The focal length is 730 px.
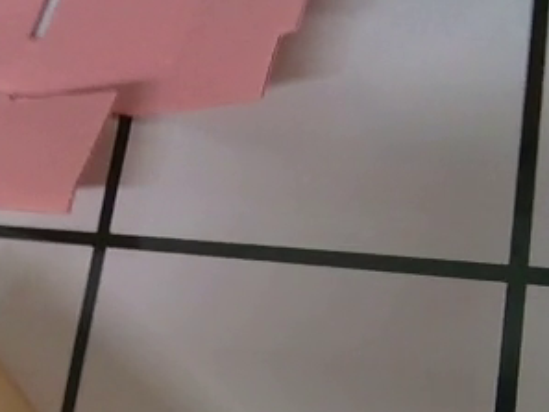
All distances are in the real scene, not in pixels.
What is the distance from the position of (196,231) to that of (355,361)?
1.99 inches

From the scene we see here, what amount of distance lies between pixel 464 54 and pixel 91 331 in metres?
0.112

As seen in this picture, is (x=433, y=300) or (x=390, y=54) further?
(x=390, y=54)

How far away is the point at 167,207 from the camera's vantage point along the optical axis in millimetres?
188

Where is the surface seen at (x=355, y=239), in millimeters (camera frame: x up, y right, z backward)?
(-8, 18, -176)

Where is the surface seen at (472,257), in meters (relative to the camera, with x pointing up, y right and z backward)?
(-0.012, 0.043, -0.169)

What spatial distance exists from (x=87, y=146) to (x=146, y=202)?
2.3 cm

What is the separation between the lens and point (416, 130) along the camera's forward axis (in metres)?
0.182

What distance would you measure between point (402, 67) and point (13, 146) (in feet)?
0.345

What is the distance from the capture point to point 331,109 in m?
0.188

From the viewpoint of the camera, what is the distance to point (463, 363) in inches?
6.37

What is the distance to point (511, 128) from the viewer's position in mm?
178

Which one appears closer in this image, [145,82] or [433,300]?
[433,300]

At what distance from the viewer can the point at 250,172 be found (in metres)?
0.187

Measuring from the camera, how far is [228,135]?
0.629ft

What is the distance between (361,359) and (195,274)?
0.045 meters

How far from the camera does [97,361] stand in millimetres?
177

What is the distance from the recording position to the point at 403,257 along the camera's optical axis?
0.172 metres

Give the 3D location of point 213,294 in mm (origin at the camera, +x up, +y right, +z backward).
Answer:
(-22, -15, -178)

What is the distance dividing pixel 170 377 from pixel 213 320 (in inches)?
0.68
